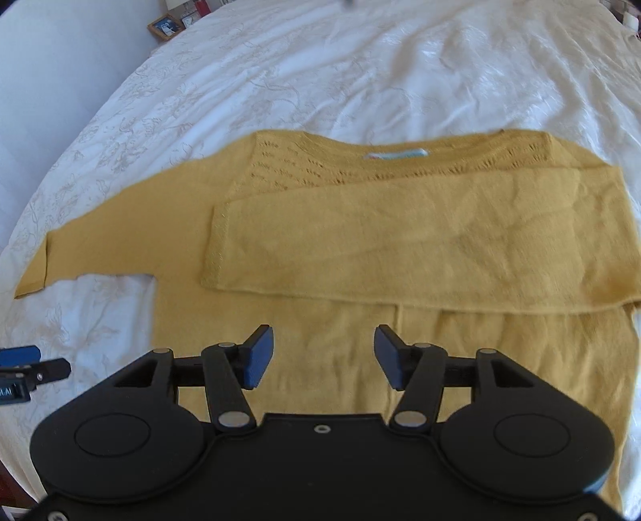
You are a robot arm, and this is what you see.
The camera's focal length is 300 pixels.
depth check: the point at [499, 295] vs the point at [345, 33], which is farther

the point at [345, 33]

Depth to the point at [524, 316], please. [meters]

0.162 m

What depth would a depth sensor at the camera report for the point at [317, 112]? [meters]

0.311 m

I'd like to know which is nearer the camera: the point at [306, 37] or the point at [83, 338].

the point at [83, 338]

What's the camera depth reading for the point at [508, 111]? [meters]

0.247 m

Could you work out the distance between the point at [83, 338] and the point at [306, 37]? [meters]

0.592 m

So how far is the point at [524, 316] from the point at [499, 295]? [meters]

0.023 m

